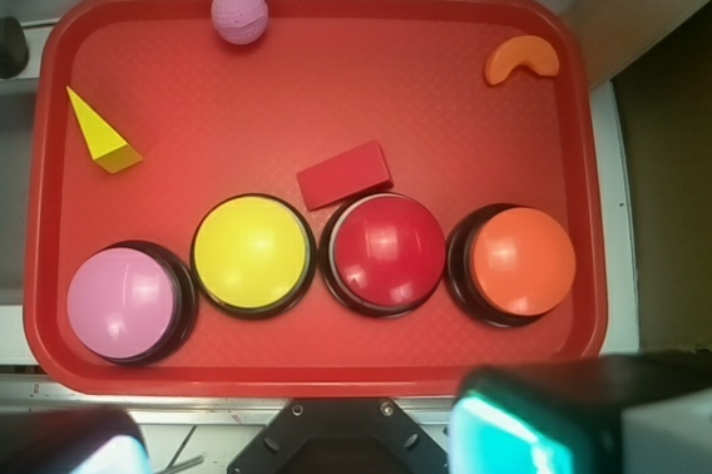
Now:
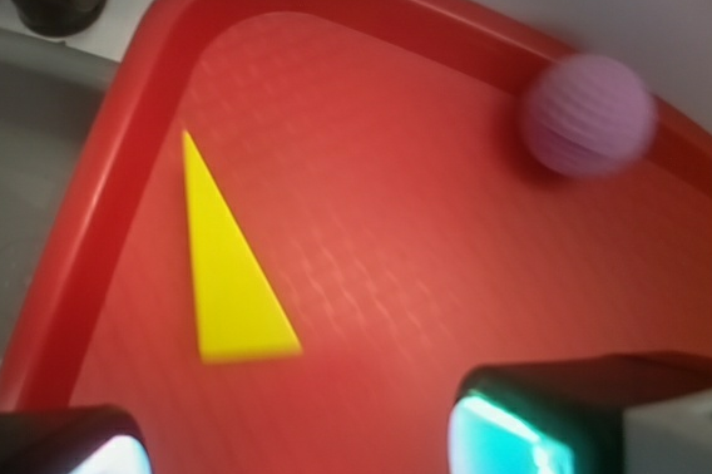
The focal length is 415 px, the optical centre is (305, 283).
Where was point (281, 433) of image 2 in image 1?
[150, 198]
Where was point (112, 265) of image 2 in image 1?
[62, 155]
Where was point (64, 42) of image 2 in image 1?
[16, 78]
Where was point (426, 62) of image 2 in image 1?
[173, 21]
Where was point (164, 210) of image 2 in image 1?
[77, 127]
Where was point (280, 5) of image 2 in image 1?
[100, 24]
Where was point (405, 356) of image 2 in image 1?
[196, 150]
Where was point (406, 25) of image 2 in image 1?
[155, 9]
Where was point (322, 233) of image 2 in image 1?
[145, 112]
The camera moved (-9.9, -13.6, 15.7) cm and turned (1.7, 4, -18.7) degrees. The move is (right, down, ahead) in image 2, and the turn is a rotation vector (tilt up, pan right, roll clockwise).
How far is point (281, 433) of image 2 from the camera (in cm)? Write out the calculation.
Same point in image 1: (150, 198)
Lens distortion: small
Corrected for the turn = (150, 198) rotated by (-1.7, -4, 18.7) degrees = (152, 158)
Shift in y = 158 - 433 = -275 px
Pixels from centre = 158 - 283 = -125 px
Depth = (focal length * move down - pixels from centre * move ahead) / shift = (415 * (-13.6) - (-125) * 15.7) / (-275) = (-5644 - (-1962.5)) / (-275) = -3681.5 / (-275) = 13.4 cm
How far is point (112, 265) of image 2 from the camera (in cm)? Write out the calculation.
Same point in image 1: (62, 155)
Lens distortion: too large to triangulate
Depth by eye ≈ 13.0 cm
